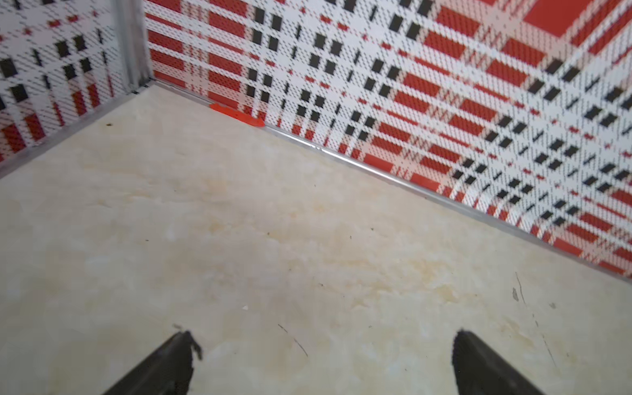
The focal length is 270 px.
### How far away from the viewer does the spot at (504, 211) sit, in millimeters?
Somewhere near 615 mm.

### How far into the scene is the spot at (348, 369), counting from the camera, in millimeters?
Roughly 305 mm from the viewpoint.

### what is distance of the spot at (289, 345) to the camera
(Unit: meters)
The depth is 0.305 m.

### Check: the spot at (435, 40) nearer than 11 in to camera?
No

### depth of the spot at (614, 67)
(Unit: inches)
Its depth is about 15.7 in.

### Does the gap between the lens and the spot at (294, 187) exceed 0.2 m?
Yes

